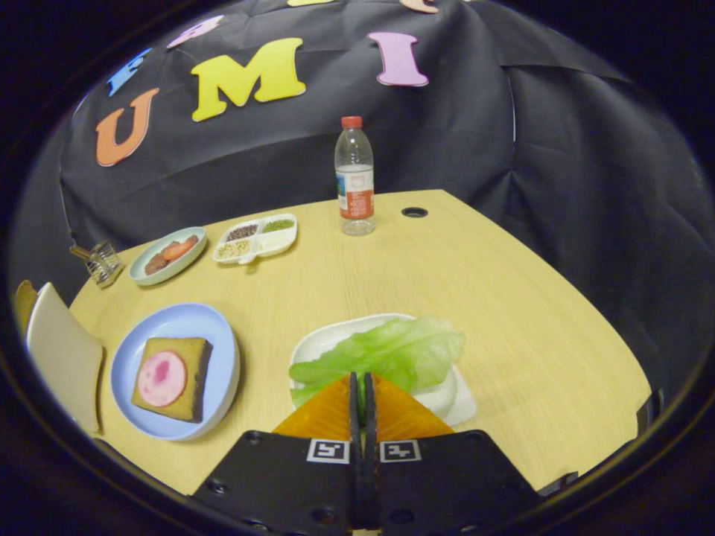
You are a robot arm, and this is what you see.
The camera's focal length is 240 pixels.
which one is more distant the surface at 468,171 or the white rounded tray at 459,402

surface at 468,171

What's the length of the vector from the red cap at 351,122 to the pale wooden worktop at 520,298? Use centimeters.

37.9

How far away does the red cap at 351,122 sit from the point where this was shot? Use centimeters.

30.6

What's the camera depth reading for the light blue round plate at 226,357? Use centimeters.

20.8

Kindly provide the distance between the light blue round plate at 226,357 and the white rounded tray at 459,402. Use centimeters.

22.9

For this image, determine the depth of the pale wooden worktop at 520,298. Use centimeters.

25.6

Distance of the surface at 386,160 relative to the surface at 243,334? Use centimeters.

68.8

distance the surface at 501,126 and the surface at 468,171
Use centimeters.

25.4

